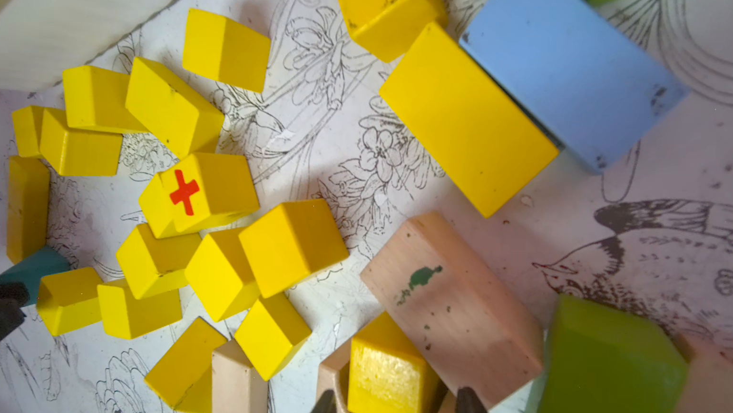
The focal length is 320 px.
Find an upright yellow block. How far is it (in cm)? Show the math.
Location: (387, 376)
Edge pixels: (351, 354), (437, 394)
Size in the image = √((437 − 351)² + (394 − 354)²) = 95 px
Actual size ≈ 3.5 cm
Distance from the camera = focal length × actual size ÷ size in the image = 320 × 3.5 ÷ 95 = 11.8 cm
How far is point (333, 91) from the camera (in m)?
0.146
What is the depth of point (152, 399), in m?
0.243
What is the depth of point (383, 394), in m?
0.118
